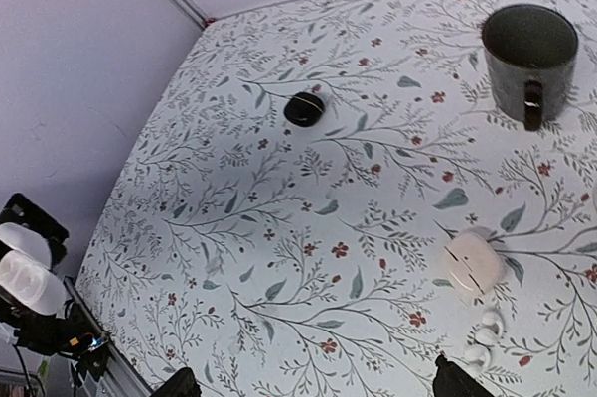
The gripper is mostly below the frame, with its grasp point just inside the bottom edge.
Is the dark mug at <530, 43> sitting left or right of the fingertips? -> Right.
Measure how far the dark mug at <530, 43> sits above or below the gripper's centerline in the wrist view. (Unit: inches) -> A correction of 5.0 inches up.
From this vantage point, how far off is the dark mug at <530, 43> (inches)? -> I'd say 10.0 inches.
